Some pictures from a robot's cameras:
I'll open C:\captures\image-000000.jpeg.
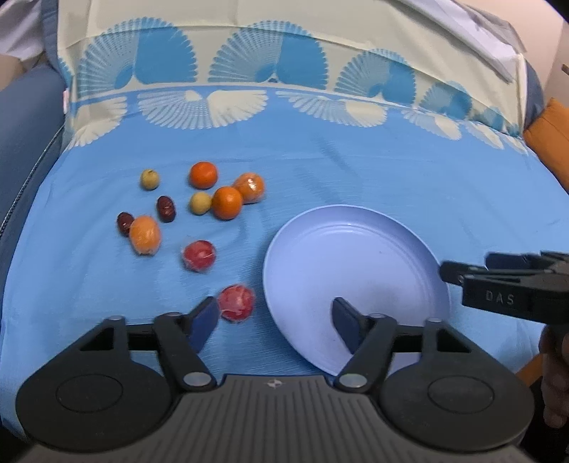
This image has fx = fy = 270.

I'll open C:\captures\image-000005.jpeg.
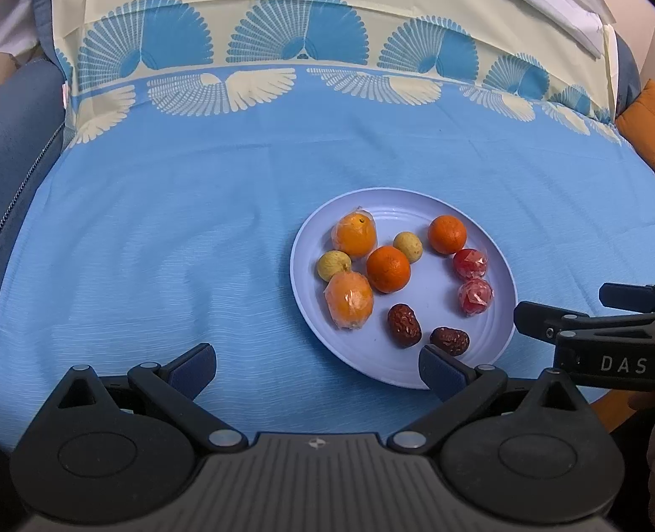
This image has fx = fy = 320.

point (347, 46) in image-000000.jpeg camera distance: 19.6 inches
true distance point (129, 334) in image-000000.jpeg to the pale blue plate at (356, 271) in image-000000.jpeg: 9.4 inches
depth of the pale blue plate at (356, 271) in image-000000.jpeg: 10.8 inches
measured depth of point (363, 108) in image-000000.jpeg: 22.1 inches
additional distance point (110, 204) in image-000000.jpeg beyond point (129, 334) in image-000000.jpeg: 8.5 inches
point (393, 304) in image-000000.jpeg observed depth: 9.9 inches
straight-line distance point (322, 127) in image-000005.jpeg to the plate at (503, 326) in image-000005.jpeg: 13.4 inches
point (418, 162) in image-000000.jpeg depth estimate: 17.6 inches
